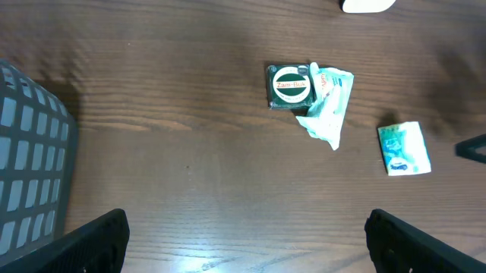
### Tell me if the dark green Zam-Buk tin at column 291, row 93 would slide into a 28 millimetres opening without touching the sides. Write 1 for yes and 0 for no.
0

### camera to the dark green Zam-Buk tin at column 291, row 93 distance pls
360 millimetres.

